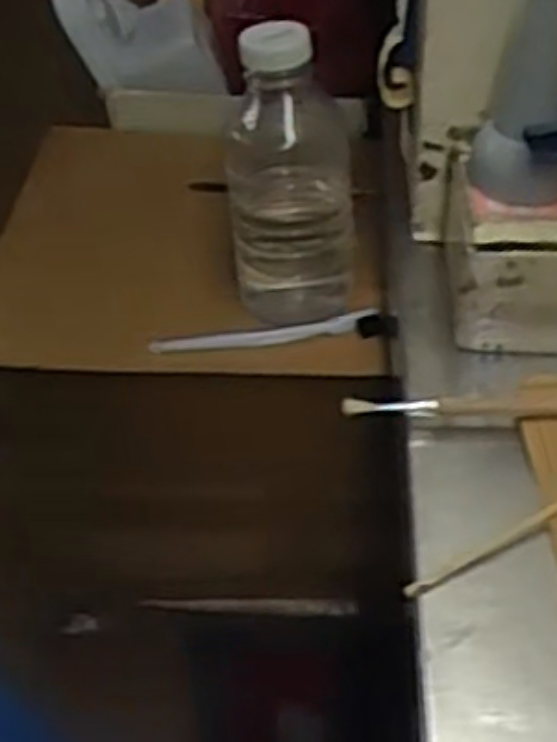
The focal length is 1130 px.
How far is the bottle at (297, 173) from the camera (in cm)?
84.5
